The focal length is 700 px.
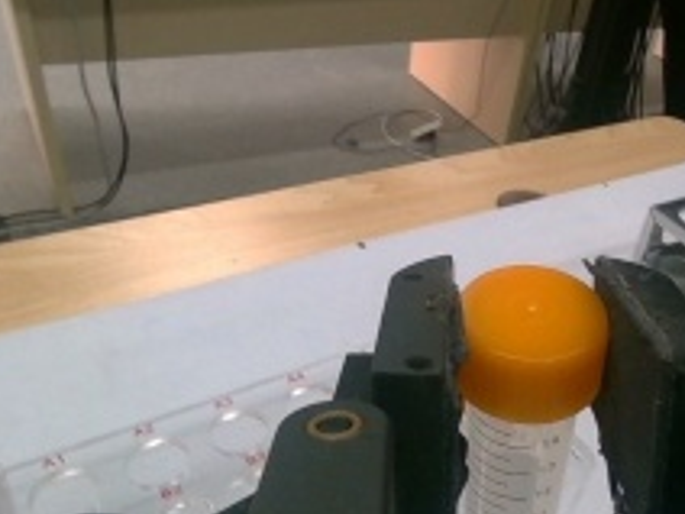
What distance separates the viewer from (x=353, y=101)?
7.155 ft

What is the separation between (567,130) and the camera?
1.57 metres

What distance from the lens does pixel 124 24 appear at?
142.8cm

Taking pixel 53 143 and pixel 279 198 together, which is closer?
pixel 279 198

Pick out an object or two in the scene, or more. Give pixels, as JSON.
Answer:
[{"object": "orange-capped clear graduated tube", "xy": [521, 454]}, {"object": "clear tray", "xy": [172, 460]}]

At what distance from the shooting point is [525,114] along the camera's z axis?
6.137ft

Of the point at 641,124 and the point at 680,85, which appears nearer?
the point at 641,124

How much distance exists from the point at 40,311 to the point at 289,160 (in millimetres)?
1513

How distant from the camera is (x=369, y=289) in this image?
38.1 centimetres

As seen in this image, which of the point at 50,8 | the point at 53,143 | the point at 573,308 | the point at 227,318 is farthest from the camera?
the point at 53,143

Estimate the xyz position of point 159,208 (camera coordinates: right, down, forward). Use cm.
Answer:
(-39.8, -10.4, 166.0)

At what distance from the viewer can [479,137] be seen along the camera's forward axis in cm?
201.5

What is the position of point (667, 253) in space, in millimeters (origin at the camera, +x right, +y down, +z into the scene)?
(164, -2, 337)

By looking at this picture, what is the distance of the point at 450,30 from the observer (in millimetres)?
1687

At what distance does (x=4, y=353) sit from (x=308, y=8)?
4.378ft

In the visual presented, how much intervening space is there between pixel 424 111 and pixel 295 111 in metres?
0.39

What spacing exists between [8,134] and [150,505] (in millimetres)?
1919

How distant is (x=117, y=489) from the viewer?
0.645ft
